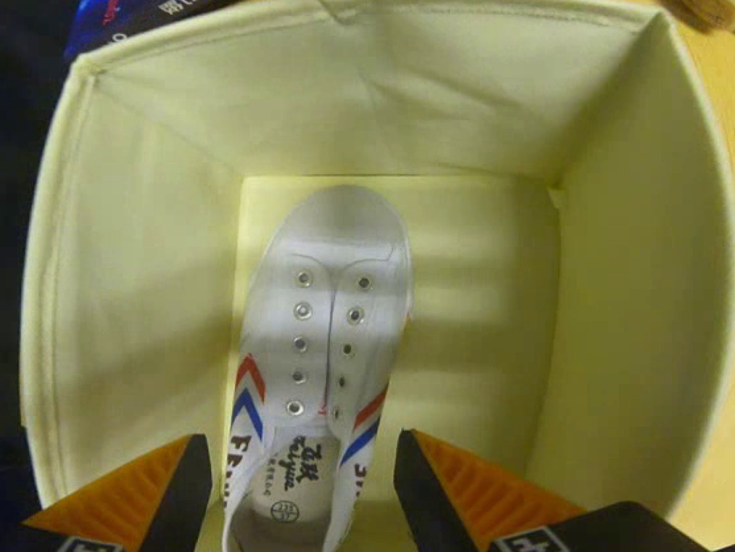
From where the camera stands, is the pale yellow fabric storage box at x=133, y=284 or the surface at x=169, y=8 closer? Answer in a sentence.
Of the pale yellow fabric storage box at x=133, y=284 and the surface at x=169, y=8, the shallower in depth is the pale yellow fabric storage box at x=133, y=284.
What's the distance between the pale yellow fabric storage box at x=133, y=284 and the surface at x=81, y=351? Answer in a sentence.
Measured in 3D, the distance from the pale yellow fabric storage box at x=133, y=284 to the surface at x=81, y=351 is 4.3 centimeters.
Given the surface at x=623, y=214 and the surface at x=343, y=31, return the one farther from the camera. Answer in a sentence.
Of the two, the surface at x=623, y=214 and the surface at x=343, y=31, the farther is the surface at x=623, y=214.
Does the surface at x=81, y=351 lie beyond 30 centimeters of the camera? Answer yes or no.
No.
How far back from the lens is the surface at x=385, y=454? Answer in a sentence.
The surface at x=385, y=454 appears at a camera distance of 25.3 centimeters.
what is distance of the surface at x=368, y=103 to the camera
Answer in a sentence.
In this image, the depth of the surface at x=368, y=103 is roughly 15.7 centimeters.
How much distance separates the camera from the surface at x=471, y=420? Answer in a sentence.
The estimated depth of the surface at x=471, y=420 from the camera is 24.6 centimeters.
